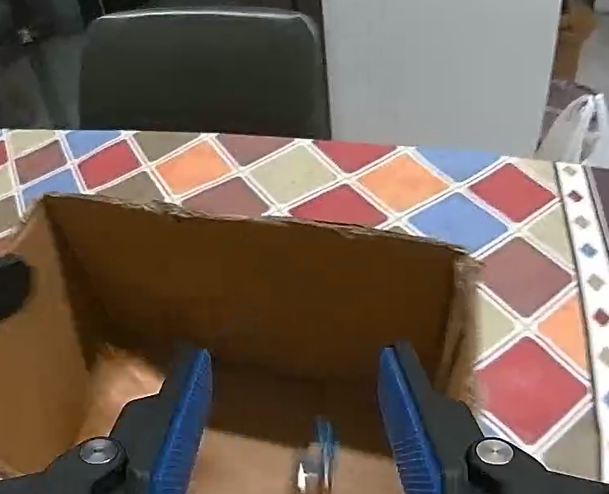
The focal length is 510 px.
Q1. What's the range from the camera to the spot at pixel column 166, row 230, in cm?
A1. 24.9 centimeters.

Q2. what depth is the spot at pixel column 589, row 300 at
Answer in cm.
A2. 35.9 centimeters.

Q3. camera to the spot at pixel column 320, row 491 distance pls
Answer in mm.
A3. 270 millimeters.

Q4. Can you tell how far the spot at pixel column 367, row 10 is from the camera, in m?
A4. 1.151 meters.

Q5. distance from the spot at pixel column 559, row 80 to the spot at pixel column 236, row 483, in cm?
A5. 170.2 centimeters.

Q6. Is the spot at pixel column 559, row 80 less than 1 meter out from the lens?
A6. No.

